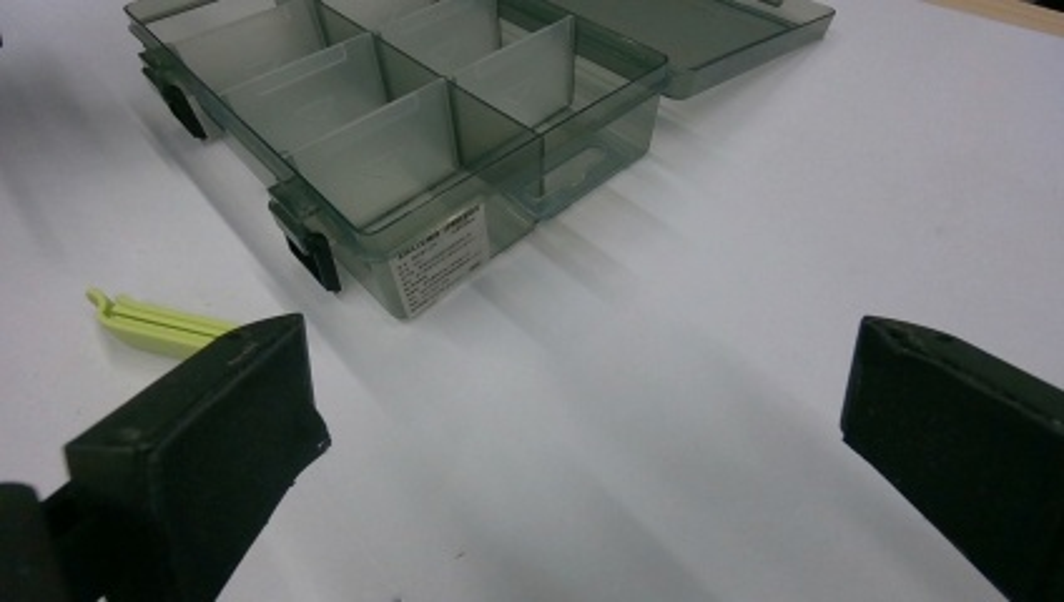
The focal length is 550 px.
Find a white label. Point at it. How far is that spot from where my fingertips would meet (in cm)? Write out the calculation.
Where the fingertips would meet: at (574, 332), depth ≈ 11.2 cm
White label: at (432, 264), depth ≈ 16.8 cm
Forward = object depth - fingertip depth = 16.8 - 11.2 = 5.6 cm
Right of the fingertips ≈ -3.9 cm
Down from the fingertips ≈ -1.7 cm
Straight-line distance = √(forward² + right² + down²) = √(5.6² + (-3.9)² + (-1.7)²) = 7.0 cm
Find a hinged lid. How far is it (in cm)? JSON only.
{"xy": [718, 36], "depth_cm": 28.2}
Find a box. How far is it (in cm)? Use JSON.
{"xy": [430, 119], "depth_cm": 19.5}
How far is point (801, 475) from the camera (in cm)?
14.4
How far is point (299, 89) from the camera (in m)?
0.205
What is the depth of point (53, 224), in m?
0.211
